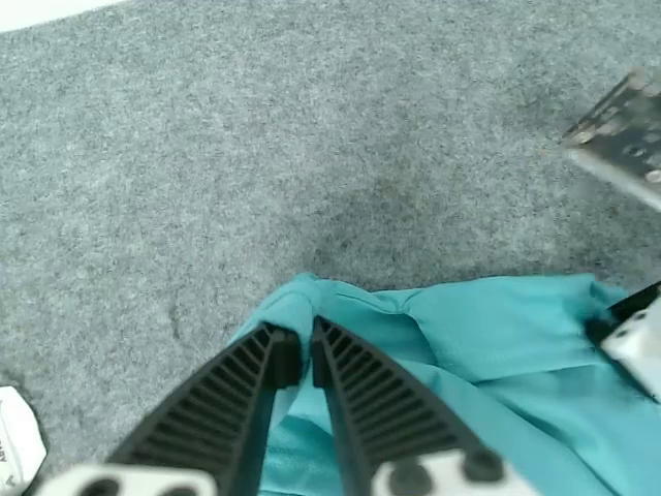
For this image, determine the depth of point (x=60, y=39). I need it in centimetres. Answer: 29.8 cm.
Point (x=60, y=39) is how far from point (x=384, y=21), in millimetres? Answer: 207 mm.
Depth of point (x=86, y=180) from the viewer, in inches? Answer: 10.9 in.
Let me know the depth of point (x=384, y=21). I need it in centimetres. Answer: 29.7 cm.
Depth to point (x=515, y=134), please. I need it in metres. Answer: 0.279 m.
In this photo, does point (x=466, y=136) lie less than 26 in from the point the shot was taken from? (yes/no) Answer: Yes.
